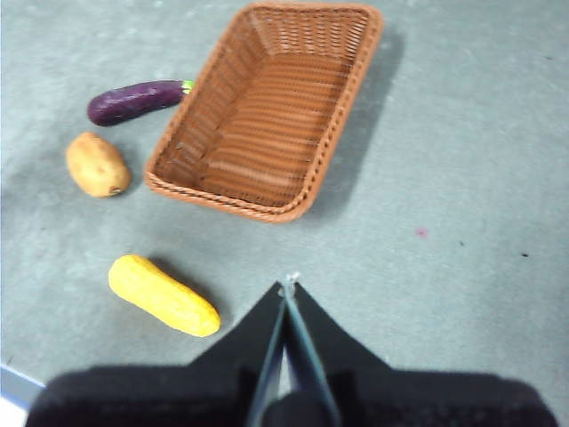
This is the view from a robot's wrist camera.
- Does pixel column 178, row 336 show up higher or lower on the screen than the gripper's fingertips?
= Lower
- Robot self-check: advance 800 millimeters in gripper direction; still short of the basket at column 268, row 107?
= No
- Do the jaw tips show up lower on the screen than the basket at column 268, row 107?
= Yes
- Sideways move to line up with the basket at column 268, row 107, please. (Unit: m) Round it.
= left: 0.03
